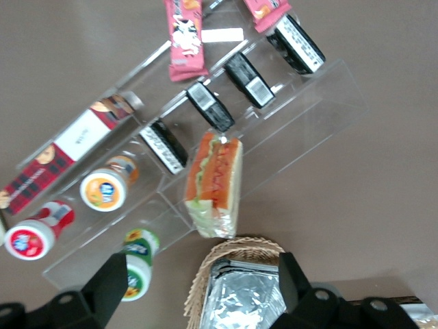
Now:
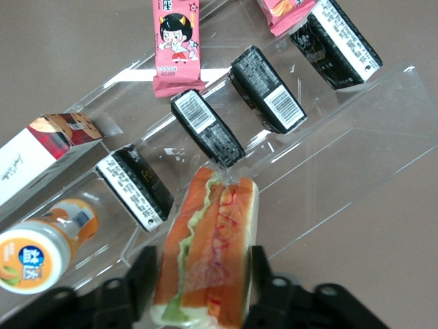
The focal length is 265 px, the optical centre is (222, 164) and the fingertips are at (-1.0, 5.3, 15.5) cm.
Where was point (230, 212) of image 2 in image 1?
[224, 158]
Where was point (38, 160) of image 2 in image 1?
[98, 130]
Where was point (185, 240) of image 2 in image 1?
[199, 173]
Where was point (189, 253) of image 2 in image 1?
[201, 179]
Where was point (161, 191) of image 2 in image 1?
[181, 149]
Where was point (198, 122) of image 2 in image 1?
[204, 103]
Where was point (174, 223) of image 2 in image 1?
[192, 165]
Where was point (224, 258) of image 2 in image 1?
[220, 180]
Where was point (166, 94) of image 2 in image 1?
[179, 79]
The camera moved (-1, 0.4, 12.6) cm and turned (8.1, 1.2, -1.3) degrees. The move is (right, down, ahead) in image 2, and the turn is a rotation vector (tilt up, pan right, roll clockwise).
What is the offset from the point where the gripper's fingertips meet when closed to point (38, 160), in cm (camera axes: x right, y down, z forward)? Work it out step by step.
In image 1: (98, 130)
Lens distortion: small
With the camera's turn undone = (98, 130) rotated by (-8.1, -1.2, 1.3) degrees = (93, 165)
Parallax in x = 93 - 38 = 55 px
Pixels from centre = 93 - 222 = -129 px
Depth = (focal length * move right - pixels from centre * move ahead) / parallax = (265 * (-1) - (-129) * 12.6) / 55 = (-265 - (-1625.4)) / 55 = 1360.4 / 55 = 24.7 cm
Right of the camera ~ -17.3 cm
Down from the camera ~ -0.4 cm
Offset = (right, down, depth) - fingertips = (-17.3, -0.4, 24.7) - (-1.0, 5.3, 15.5) = (-16.3, -5.7, 9.2) cm
Between the fingers? no
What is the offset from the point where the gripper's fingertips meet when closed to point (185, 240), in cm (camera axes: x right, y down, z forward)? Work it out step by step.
In image 1: (199, 173)
Lens distortion: small
With the camera's turn undone = (199, 173) rotated by (-8.1, -1.2, 1.3) degrees = (192, 210)
Parallax in y = 210 - 240 = -30 px
Pixels from centre = 210 - 164 = 46 px
Depth = (focal length * move down - pixels from centre * move ahead) / parallax = (265 * 0.4 - 46 * 12.6) / (-30) = (106 - 579.6) / (-30) = -473.6 / (-30) = 15.8 cm
Right of the camera = (x - centre x) * depth / focal length = (185 - 222) * 15.8 / 265 = -2.2 cm
Down from the camera = (y - centre y) * depth / focal length = (240 - 164) * 15.8 / 265 = 4.5 cm
Offset = (right, down, depth) - fingertips = (-2.2, 4.5, 15.8) - (-1.0, 5.3, 15.5) = (-1.2, -0.8, 0.3) cm
Between the fingers? yes
